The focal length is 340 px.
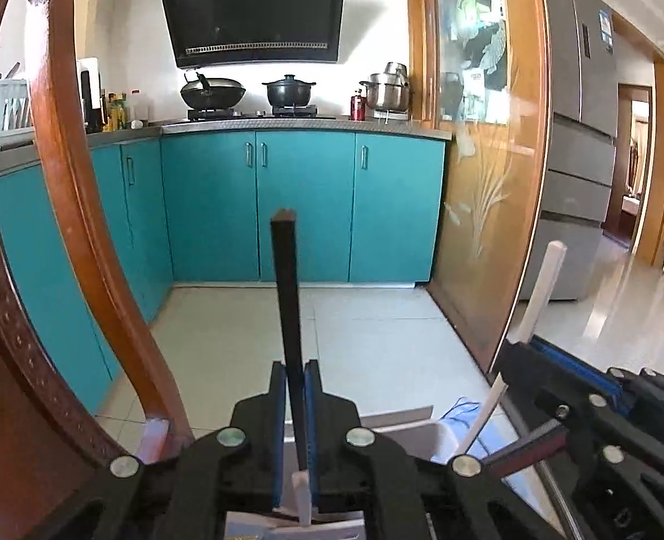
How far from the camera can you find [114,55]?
141.6cm

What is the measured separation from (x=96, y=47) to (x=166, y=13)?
0.441 meters

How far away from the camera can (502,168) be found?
3.477 ft

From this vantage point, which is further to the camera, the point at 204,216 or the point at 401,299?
the point at 401,299

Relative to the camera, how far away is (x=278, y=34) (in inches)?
57.49

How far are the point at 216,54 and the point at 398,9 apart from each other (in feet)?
3.620

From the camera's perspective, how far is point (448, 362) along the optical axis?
1212mm

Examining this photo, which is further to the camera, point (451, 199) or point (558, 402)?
point (451, 199)

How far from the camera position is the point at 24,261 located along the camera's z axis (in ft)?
1.629

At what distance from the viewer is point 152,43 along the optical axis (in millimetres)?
1449

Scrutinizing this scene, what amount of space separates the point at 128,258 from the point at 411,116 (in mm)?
1639

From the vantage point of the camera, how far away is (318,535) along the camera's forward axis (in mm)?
158

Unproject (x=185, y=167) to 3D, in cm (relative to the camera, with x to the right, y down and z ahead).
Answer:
(-61.9, -45.2, 133.3)

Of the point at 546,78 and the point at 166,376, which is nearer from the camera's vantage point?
the point at 166,376

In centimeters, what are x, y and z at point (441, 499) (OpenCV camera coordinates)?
(2.7, 5.2, 6.4)

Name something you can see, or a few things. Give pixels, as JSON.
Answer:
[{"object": "glass sliding door", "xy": [486, 151]}, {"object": "black utensil handle", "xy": [288, 296]}]

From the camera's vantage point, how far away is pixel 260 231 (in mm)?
1503

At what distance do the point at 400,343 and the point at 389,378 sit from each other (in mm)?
219
